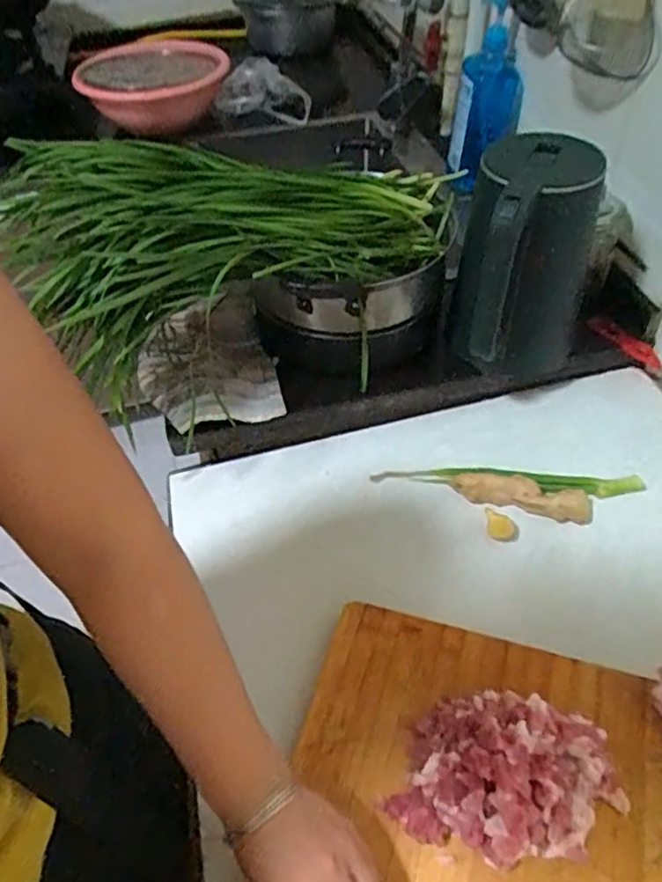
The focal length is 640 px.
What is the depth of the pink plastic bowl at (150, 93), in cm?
126.6
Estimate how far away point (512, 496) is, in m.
0.654
